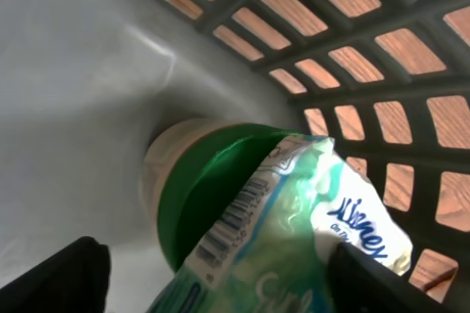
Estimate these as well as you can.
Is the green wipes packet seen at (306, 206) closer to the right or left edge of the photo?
Right.
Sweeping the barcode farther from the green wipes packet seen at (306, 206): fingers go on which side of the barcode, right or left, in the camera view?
Right.
